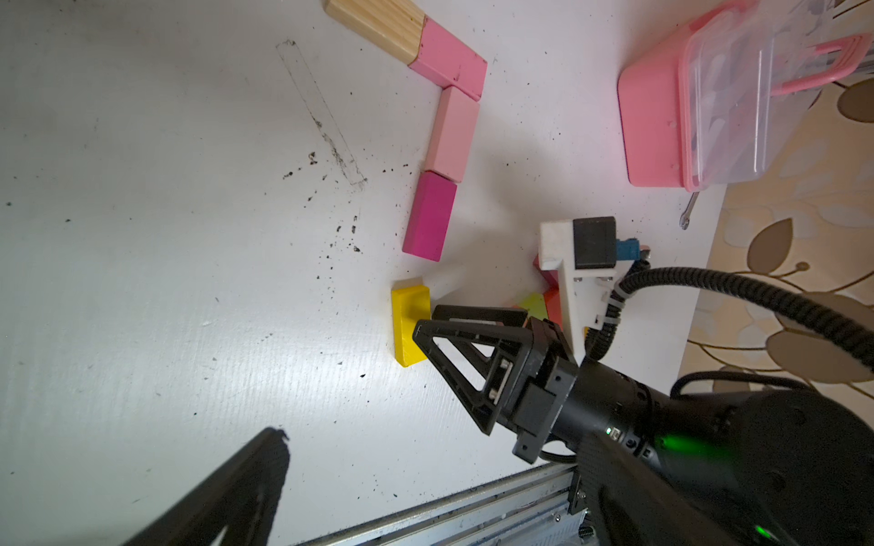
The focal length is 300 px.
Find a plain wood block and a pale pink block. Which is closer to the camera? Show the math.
Plain wood block: pixel (379, 26), depth ~ 19.2 cm
Pale pink block: pixel (452, 135), depth ~ 23.3 cm
Depths: 19.2 < 23.3
Closer: plain wood block
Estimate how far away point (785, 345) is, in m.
0.57
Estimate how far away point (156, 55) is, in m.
0.15
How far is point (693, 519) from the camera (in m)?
0.06
